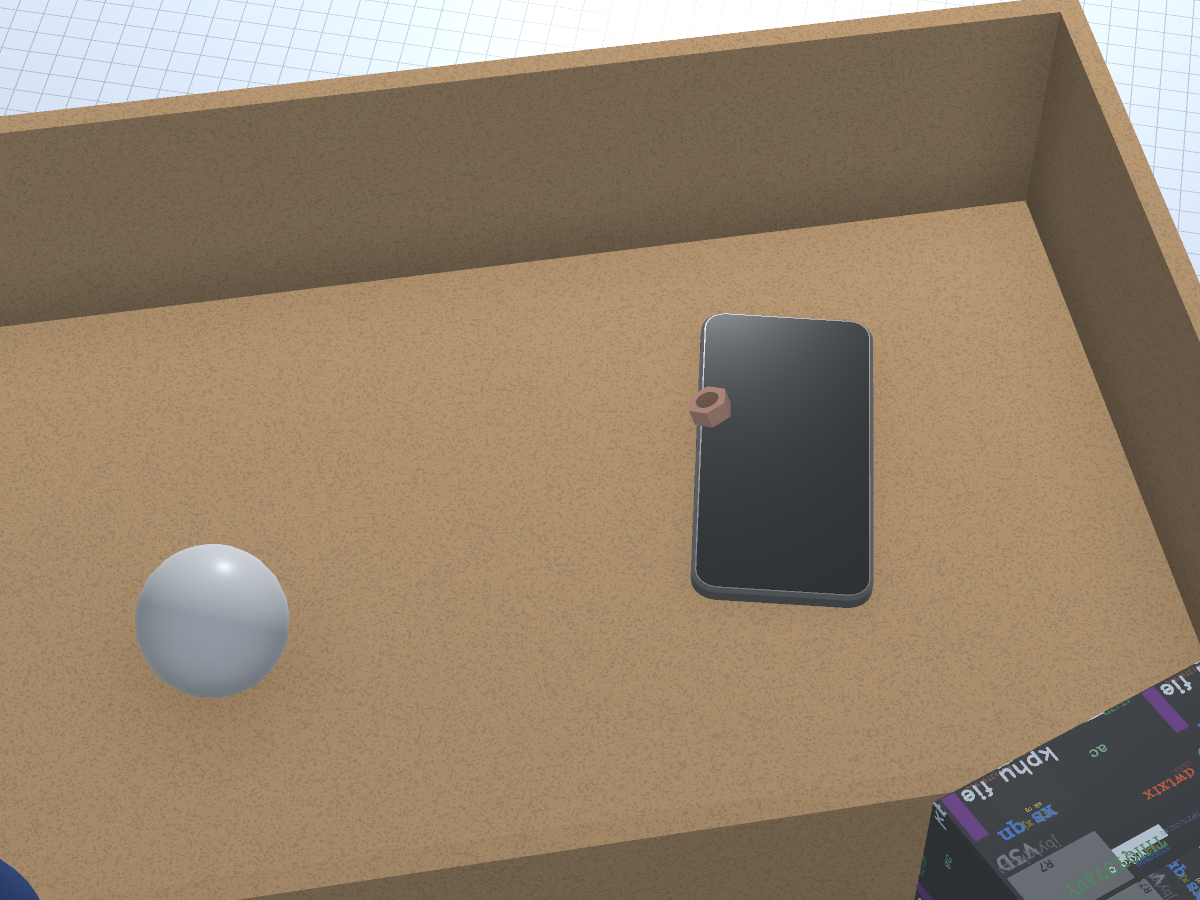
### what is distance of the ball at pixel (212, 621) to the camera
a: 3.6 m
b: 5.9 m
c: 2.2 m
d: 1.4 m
d: 1.4 m

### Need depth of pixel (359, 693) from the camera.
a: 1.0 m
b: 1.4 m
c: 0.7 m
b: 1.4 m

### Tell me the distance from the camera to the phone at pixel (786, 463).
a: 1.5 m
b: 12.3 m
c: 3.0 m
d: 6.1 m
a: 1.5 m

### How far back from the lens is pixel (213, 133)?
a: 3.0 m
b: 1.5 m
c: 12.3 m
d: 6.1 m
b: 1.5 m

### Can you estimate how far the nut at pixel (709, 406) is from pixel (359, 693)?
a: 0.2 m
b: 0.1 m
a: 0.2 m

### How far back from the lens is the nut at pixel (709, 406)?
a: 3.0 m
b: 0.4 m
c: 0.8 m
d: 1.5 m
d: 1.5 m

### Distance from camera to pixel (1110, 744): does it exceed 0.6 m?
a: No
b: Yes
b: Yes

